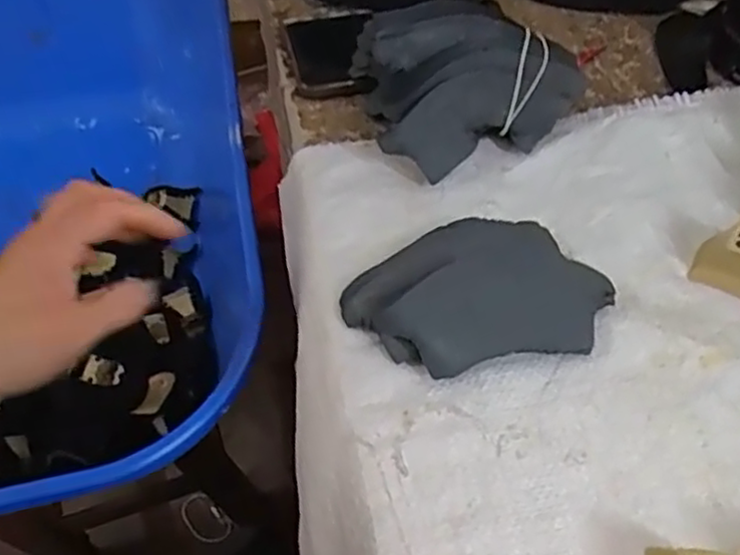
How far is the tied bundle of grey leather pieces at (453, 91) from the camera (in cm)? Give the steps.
Endpoints: (353, 75), (584, 75)
True size ~ 14.6 cm
Size in pixels = 584 - 353 = 231 px
Focal length ~ 700 px
Depth = focal length * true size / size in pixels = 700 * 14.6 / 231 = 44.2 cm
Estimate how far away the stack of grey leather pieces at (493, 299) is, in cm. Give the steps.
Endpoints: (344, 322), (604, 275)
True size ~ 14.1 cm
Size in pixels = sqrt((604 - 344)**2 + (322 - 275)**2) = 264 px
Depth = focal length * true size / size in pixels = 700 * 14.1 / 264 = 37.4 cm
